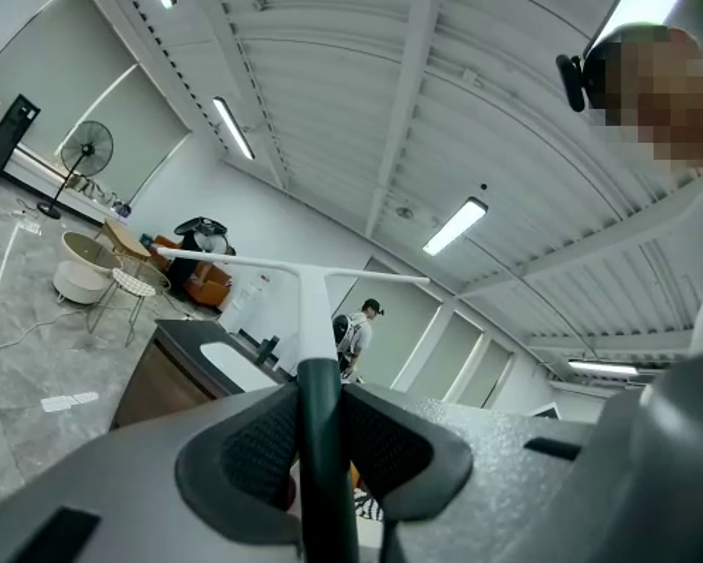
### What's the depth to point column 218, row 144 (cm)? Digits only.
351.6

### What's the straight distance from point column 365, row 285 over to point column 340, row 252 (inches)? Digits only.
27.8

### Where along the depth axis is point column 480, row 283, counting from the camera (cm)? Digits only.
292.6

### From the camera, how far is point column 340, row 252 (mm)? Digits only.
3632

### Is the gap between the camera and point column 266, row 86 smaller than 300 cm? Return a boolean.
true

